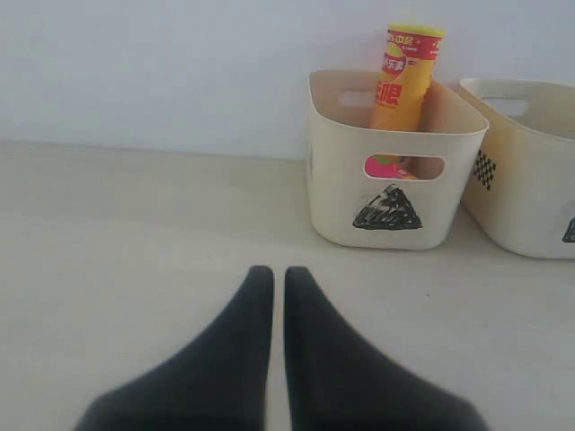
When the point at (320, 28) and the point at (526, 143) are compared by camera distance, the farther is the point at (320, 28).
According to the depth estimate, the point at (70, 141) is 710 mm from the camera.
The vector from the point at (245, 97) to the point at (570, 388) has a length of 523 mm.
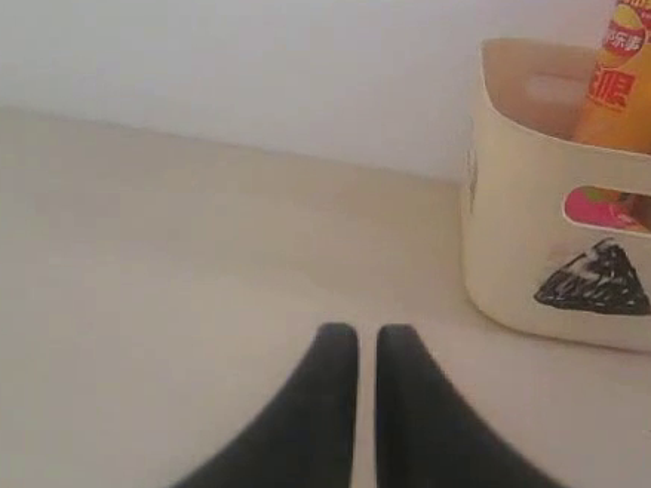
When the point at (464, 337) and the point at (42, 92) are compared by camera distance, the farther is the point at (42, 92).
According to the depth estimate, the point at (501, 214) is 452 mm from the camera.
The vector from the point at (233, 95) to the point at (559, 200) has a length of 382 mm.
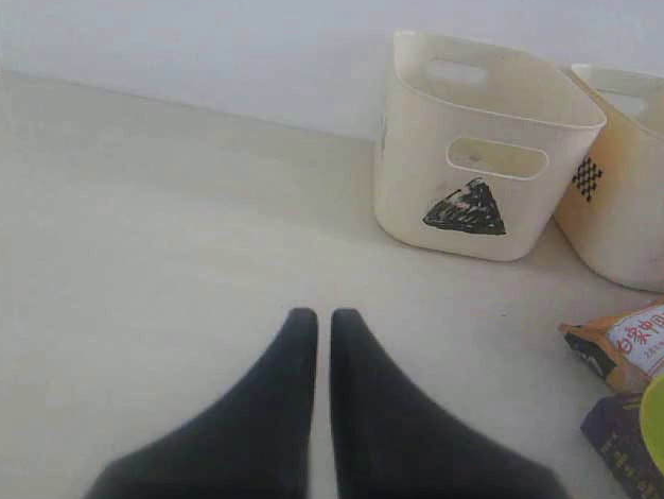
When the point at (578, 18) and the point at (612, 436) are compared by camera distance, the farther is the point at (578, 18).
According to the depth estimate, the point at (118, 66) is 666 mm from the camera.
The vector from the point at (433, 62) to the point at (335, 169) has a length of 185 mm.
